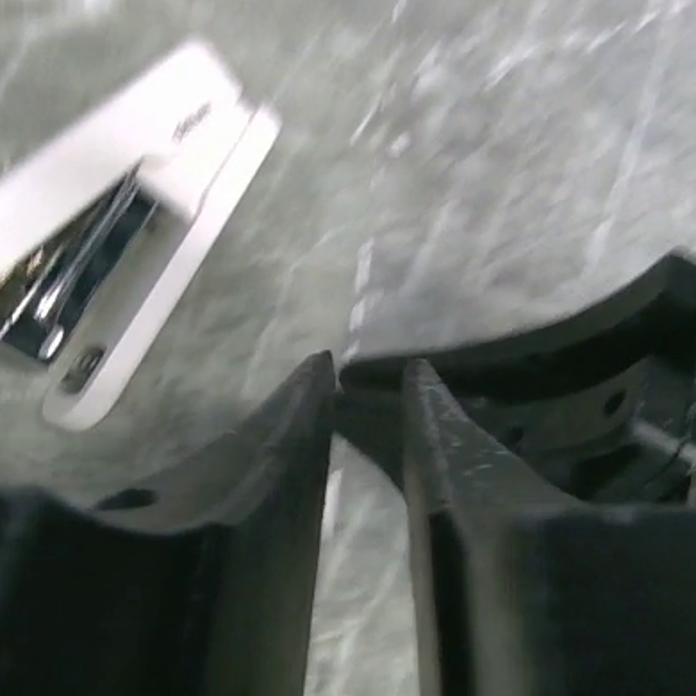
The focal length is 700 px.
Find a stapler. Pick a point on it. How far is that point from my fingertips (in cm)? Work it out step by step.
Where the fingertips would meet: at (367, 373), depth ≈ 14.9 cm
Stapler: at (70, 259), depth ≈ 17.3 cm
Ahead = object depth - fingertip depth = 17.3 - 14.9 = 2.4 cm
Right of the fingertips ≈ -7.5 cm
Down from the fingertips ≈ -2.5 cm
Total distance = √(ahead² + right² + down²) = √(2.4² + (-7.5)² + (-2.5)²) = 8.3 cm
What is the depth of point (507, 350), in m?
0.206
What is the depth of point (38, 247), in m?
0.167
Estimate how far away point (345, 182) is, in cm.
26.0
